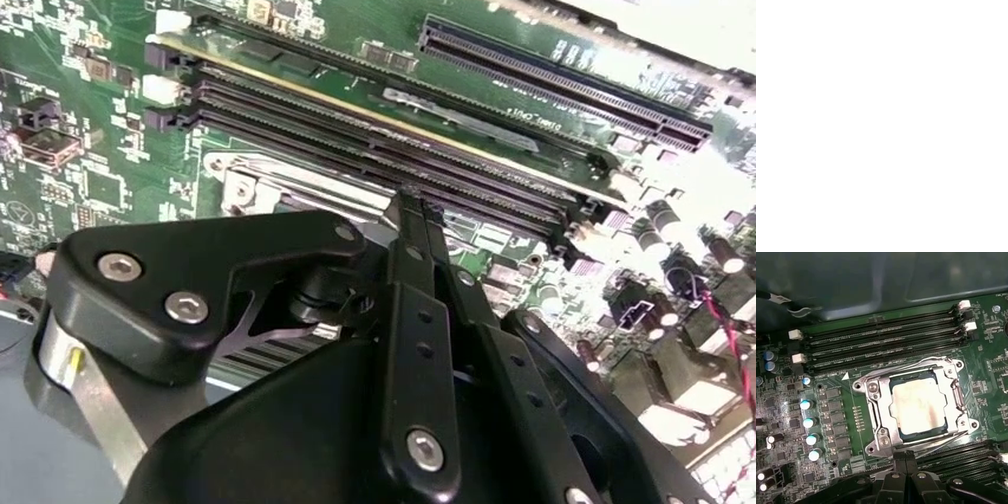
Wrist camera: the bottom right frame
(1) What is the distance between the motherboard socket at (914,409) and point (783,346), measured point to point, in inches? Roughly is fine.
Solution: Somewhere around 5 inches.
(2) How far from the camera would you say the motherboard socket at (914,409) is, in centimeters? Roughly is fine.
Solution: About 18 centimeters from the camera.
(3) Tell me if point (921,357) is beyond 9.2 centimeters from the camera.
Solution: yep
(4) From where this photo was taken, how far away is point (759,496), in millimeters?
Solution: Depth: 166 millimeters.
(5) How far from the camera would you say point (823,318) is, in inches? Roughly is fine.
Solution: It's roughly 7 inches from the lens.
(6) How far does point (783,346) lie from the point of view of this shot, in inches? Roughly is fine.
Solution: It's roughly 7 inches from the lens.
